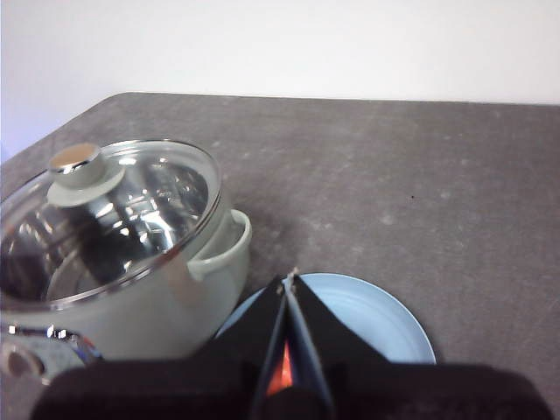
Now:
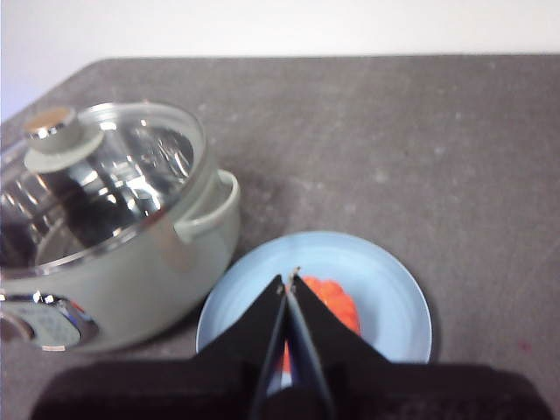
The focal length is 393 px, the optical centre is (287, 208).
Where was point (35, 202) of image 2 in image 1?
[51, 232]
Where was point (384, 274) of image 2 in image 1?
[390, 318]
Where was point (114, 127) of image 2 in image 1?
[133, 162]
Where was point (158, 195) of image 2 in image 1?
[171, 230]
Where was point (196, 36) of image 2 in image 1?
[212, 76]
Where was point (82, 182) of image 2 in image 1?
[98, 214]
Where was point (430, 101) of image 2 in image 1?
[437, 146]
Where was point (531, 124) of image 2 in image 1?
[536, 173]
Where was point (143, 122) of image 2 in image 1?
[162, 159]
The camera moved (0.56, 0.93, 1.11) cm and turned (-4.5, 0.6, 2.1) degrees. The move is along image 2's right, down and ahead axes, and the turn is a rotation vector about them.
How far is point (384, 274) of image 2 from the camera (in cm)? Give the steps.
In image 1: (390, 318)
Lens distortion: small
With the camera's turn undone = (390, 318) rotated by (4.5, -0.6, -2.1) degrees = (387, 281)
Disparity in y = 281 - 274 = 7 px, too small to triangulate
Depth by eye: about 37.9 cm
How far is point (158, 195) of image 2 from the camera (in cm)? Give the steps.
In image 1: (171, 230)
Lens distortion: small
With the camera's turn undone = (171, 230) rotated by (4.5, -0.6, -2.1) degrees = (167, 203)
Disparity in x = 167 - 158 = 9 px, too small to triangulate
Depth by eye: about 48.2 cm
